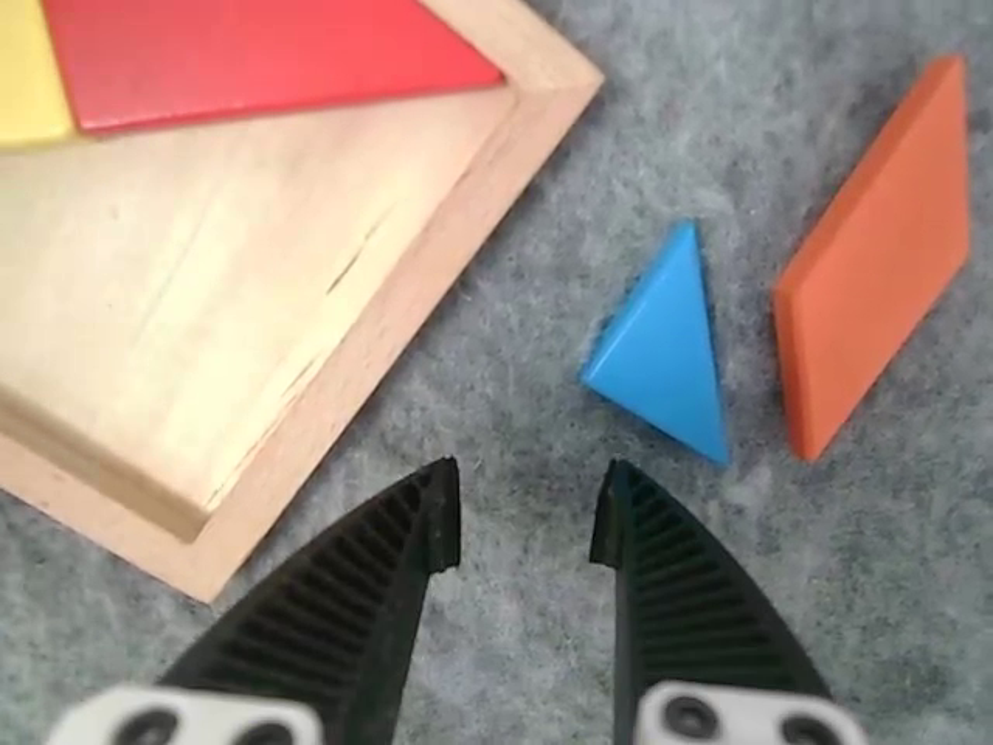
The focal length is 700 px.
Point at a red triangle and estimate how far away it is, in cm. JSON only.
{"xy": [146, 62], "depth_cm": 11.0}
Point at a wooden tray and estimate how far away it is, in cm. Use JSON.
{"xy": [214, 287], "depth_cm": 12.6}
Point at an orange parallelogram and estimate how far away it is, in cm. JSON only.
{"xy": [888, 247], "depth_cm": 12.5}
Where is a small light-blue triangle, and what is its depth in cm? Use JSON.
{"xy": [653, 365], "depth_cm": 12.9}
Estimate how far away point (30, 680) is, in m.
0.145
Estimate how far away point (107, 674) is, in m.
0.146
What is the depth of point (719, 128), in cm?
12.7
